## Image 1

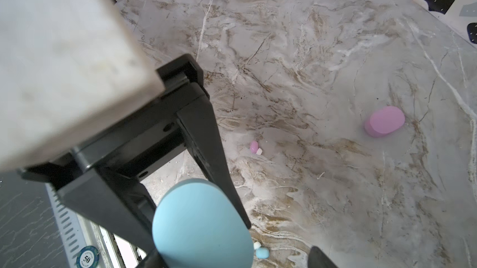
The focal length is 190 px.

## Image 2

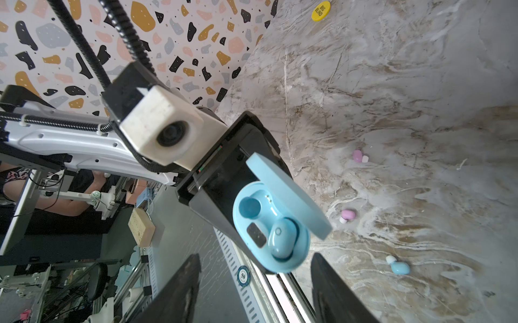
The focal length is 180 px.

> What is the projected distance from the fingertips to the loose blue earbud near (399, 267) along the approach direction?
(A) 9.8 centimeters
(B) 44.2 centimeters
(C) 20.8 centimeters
(A)
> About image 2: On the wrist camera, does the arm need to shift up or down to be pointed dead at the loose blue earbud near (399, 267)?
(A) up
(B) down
(B)
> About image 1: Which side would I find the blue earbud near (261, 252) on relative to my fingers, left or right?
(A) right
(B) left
(A)
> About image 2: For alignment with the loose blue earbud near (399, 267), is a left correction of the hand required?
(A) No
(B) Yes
(A)
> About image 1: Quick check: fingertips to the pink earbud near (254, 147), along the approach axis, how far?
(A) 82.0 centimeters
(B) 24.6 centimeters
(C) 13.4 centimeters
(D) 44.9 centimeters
(B)
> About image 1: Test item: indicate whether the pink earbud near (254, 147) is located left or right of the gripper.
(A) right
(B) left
(A)
